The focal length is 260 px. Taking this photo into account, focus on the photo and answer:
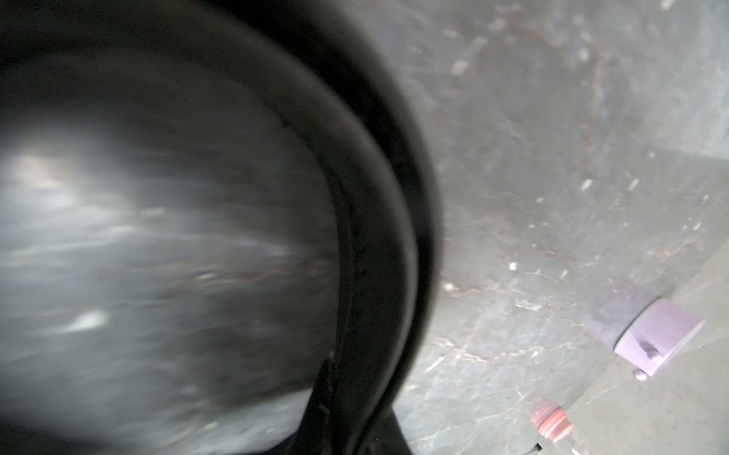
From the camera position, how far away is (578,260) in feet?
0.495

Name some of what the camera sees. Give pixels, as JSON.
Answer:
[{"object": "coiled belt", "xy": [379, 256]}]

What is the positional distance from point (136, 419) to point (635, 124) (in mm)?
206

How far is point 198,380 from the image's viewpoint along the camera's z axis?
70 millimetres

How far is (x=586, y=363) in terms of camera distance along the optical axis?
29.6 cm

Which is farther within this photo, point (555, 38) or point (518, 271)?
point (518, 271)

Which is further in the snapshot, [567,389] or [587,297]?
[567,389]

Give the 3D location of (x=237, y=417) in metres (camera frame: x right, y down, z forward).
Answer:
(-0.038, 0.058, 0.084)

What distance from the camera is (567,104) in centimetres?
8.7

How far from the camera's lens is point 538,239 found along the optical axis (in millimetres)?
119

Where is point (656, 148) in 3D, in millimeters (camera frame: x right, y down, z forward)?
(154, -38, 130)

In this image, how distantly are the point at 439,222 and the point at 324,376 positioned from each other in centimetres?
6.0

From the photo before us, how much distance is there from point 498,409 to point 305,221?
9.96 inches

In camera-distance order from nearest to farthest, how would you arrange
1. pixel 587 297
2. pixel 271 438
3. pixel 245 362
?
pixel 245 362 → pixel 271 438 → pixel 587 297

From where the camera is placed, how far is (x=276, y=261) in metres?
0.065

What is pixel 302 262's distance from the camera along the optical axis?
6.8cm

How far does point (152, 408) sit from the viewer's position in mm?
68

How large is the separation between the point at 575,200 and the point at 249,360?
0.147 metres
